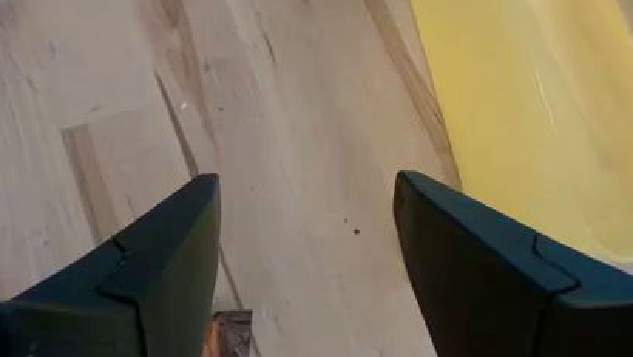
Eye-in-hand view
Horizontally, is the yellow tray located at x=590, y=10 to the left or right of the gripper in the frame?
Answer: right
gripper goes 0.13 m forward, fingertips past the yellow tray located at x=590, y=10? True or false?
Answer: false
